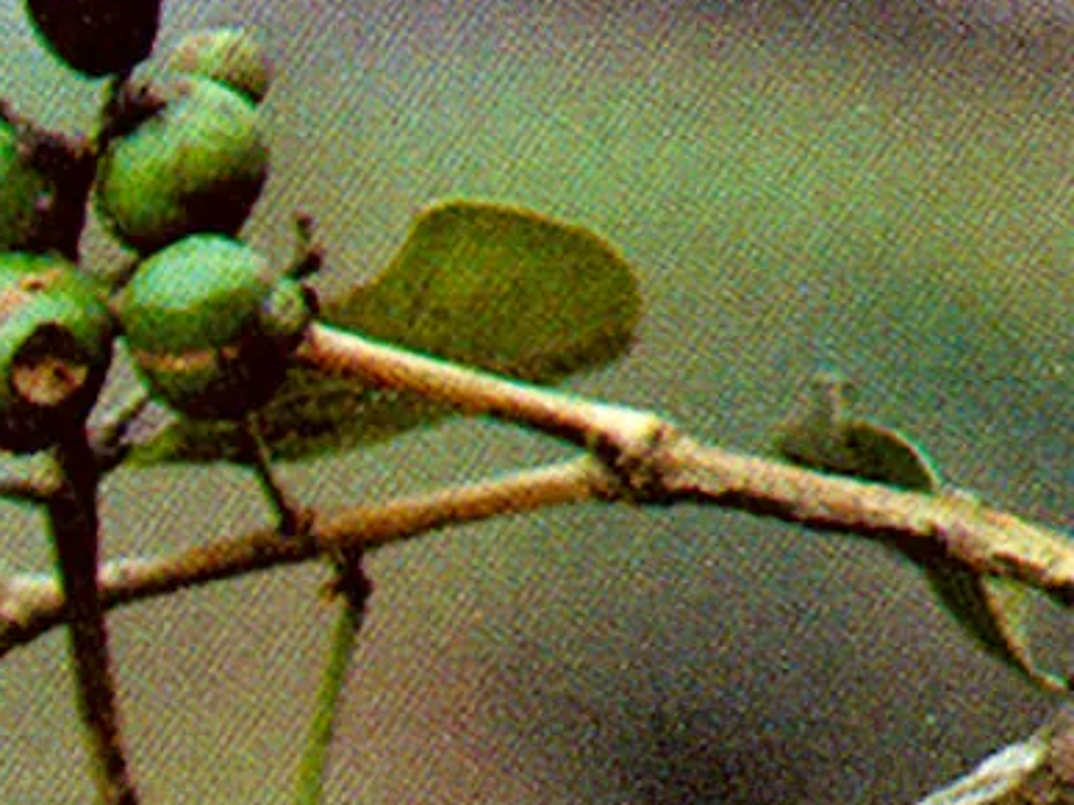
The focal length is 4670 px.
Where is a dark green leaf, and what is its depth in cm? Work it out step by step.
Location: (448, 315)
Edge pixels: (148, 459), (614, 253)
Apparent size = sqrt((614 - 148)**2 + (459 - 253)**2) = 510 px
Actual size ~ 2.1 cm
Distance = focal length * actual size / apparent size = 4670 * 2.1 / 510 = 19.2 cm
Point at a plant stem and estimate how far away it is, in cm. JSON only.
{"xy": [92, 642], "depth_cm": 18.2}
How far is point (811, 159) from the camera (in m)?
0.250
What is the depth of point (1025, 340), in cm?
24.1
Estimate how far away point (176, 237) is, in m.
0.165
